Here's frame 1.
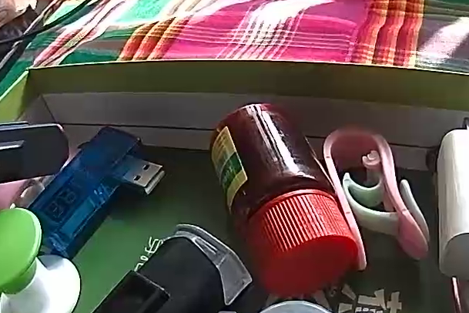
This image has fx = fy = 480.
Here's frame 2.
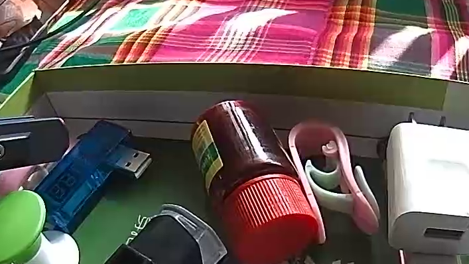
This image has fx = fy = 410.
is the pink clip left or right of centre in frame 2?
right

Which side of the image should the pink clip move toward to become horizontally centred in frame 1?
left

